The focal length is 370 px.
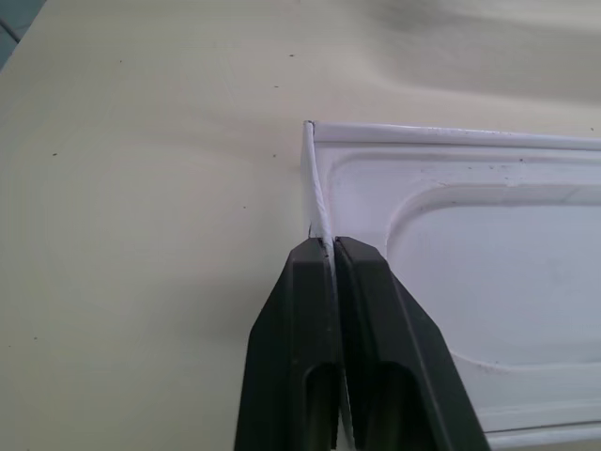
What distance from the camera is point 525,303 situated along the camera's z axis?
0.349ft

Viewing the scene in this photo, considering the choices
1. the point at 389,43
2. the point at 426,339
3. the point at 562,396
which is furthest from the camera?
the point at 389,43

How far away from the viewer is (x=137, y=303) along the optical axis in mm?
103

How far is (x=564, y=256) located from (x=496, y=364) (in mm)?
50

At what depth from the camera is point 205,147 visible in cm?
13.5

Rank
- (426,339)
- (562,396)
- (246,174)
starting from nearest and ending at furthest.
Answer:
(426,339) < (562,396) < (246,174)

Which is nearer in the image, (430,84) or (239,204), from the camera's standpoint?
(239,204)

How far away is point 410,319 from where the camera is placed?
0.211ft

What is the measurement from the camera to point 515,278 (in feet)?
0.363

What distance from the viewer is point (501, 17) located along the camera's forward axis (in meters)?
0.215

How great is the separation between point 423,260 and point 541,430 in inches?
1.92

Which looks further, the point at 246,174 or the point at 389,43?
the point at 389,43

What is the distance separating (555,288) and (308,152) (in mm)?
86

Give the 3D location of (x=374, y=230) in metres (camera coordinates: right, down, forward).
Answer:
(0.023, 0.002, 0.108)

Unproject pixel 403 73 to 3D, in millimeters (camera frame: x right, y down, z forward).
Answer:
(50, -71, 173)

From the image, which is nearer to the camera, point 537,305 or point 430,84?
point 537,305

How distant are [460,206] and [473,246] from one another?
15 mm

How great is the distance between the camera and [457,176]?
12.2cm

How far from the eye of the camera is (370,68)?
0.172 metres

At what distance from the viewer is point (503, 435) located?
84mm

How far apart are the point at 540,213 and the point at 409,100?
0.223ft

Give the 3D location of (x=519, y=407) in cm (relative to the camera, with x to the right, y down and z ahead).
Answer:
(5.4, 4.4, 8.8)

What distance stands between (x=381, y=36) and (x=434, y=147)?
0.097 m
